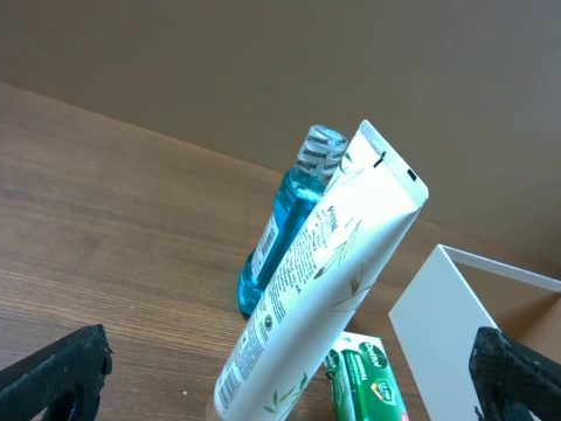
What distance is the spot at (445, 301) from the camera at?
I'd estimate 34.0 centimetres.
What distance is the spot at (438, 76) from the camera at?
I'd estimate 55.9 centimetres.
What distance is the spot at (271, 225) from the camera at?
I'd estimate 31.6 centimetres.
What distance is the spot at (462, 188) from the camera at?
I'd estimate 67.2 centimetres.
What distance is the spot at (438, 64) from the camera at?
I'd estimate 55.0 centimetres.
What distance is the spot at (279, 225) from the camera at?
I'd estimate 30.2 centimetres.
